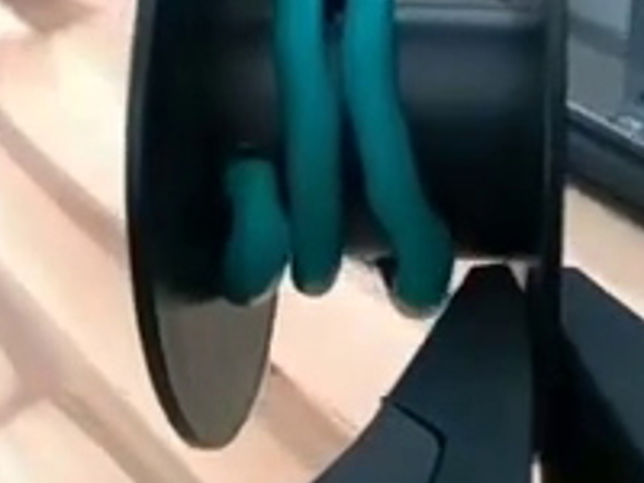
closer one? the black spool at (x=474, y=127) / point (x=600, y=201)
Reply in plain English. The black spool at (x=474, y=127), I think.
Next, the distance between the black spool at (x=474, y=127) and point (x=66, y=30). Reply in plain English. Just about 46.4 centimetres.
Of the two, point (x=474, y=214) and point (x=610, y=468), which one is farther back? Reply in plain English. The farther one is point (x=474, y=214).
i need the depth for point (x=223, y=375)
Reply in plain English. Point (x=223, y=375) sits about 11.6 centimetres away.
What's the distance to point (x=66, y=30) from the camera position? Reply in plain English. Somewhere near 53.7 centimetres.
